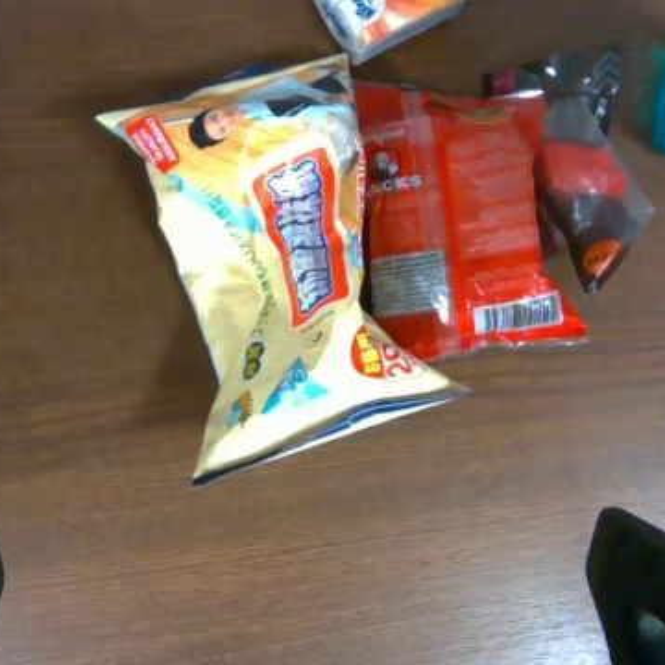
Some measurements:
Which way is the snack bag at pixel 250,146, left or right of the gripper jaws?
The snack bag at pixel 250,146? left.
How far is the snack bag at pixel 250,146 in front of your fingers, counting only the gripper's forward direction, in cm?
About 22.4 cm, forward only.
